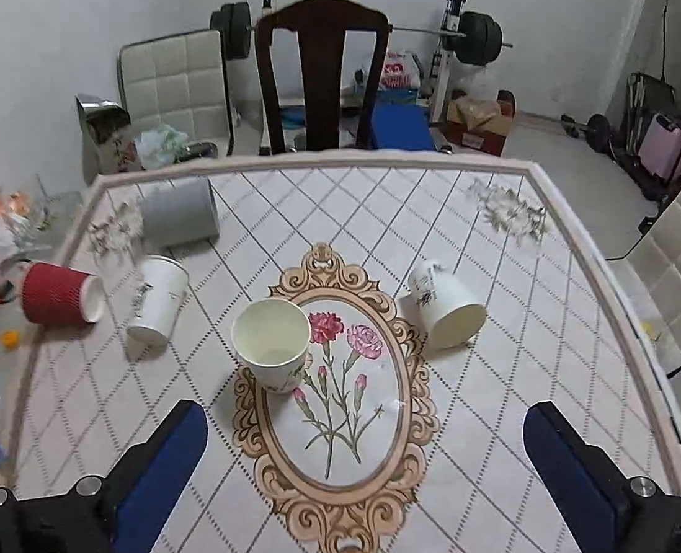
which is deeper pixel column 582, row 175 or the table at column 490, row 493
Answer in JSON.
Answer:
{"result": "pixel column 582, row 175"}
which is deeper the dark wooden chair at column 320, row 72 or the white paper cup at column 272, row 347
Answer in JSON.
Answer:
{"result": "dark wooden chair"}
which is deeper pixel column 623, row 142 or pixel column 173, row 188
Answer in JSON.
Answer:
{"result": "pixel column 623, row 142"}
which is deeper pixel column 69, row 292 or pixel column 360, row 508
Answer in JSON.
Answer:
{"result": "pixel column 69, row 292"}
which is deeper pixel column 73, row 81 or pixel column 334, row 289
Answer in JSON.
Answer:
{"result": "pixel column 73, row 81"}
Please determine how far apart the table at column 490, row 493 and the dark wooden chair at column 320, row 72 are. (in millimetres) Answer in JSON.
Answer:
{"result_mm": 1180}
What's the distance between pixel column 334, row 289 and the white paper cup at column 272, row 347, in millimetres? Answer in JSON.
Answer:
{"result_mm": 142}
